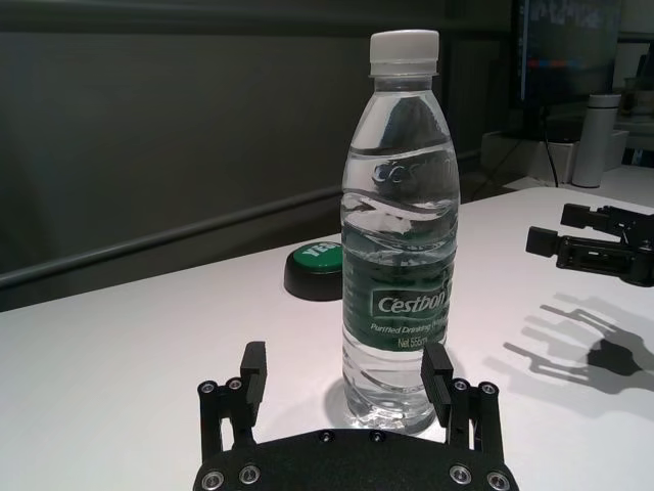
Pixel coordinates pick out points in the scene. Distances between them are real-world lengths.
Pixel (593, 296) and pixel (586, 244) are 0.183 m apart.
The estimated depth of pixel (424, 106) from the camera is 0.193 m.
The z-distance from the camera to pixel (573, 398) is 0.280 m.
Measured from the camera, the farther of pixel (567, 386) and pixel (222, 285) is pixel (222, 285).
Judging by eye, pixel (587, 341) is 0.339 m from the camera.
